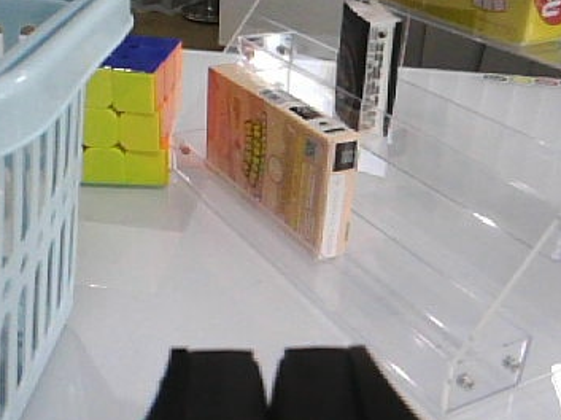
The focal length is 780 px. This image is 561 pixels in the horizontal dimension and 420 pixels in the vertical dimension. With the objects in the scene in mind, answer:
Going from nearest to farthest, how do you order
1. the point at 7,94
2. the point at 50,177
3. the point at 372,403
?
the point at 372,403, the point at 7,94, the point at 50,177

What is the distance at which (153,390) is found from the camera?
38.4cm

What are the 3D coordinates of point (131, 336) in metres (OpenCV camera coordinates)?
(-0.081, 0.068, 0.421)

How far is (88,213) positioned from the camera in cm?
53.5

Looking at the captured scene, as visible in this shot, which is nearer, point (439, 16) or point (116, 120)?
point (439, 16)

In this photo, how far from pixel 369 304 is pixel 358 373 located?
36.6 cm

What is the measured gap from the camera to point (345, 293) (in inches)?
18.67

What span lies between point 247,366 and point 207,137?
1.619ft

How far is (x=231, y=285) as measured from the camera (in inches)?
18.56

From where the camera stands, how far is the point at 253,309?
1.482ft

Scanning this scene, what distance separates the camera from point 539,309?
18.84 inches

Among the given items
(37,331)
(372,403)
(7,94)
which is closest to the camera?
(372,403)

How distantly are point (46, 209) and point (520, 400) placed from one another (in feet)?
0.821

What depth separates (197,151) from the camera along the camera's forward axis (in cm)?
62.2

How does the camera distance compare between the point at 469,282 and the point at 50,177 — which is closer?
the point at 50,177

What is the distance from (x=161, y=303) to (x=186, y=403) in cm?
35.9

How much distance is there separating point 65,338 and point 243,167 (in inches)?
7.48

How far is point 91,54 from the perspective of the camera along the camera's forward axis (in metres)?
0.280

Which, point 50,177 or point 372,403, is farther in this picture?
point 50,177

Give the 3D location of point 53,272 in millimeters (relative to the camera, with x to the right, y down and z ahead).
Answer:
(-104, 29, 356)

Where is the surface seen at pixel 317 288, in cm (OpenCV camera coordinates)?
(2.2, 4.8, 47.7)

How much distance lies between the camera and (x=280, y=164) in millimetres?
509

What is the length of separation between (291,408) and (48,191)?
241mm
